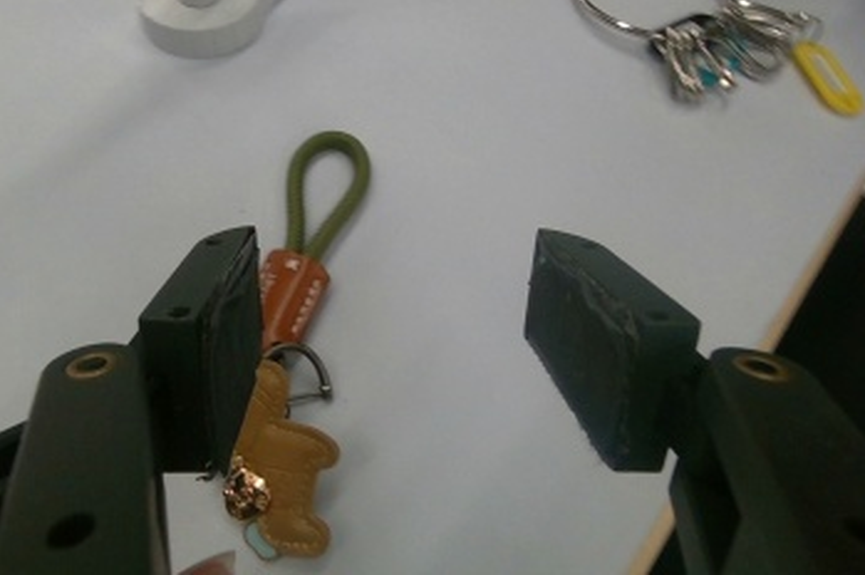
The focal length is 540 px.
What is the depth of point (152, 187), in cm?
21.9
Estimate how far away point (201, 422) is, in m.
0.080
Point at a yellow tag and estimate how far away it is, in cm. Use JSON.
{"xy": [819, 65], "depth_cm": 26.9}
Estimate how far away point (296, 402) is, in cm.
18.4
